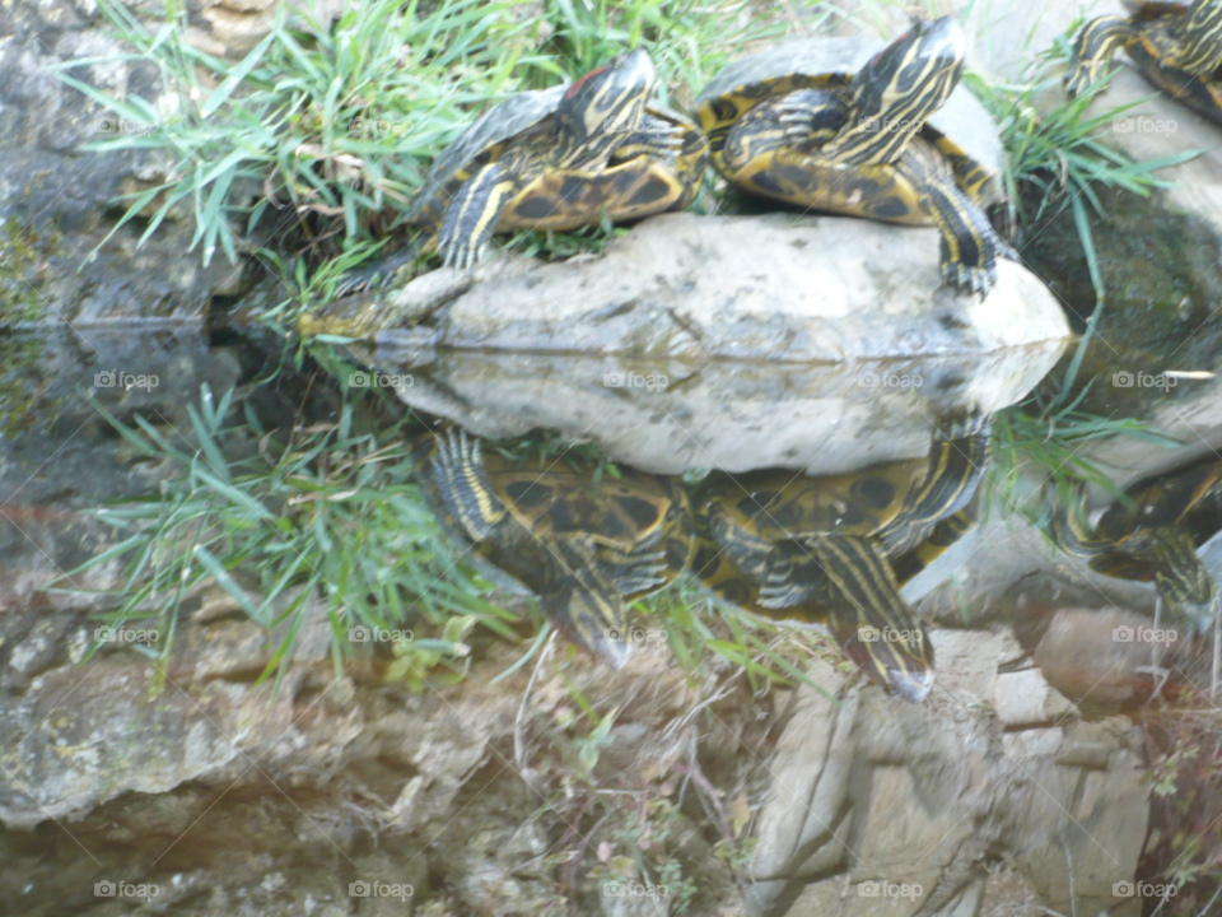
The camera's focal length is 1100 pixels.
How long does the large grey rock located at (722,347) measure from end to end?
461 mm.

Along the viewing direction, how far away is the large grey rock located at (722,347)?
709 mm.

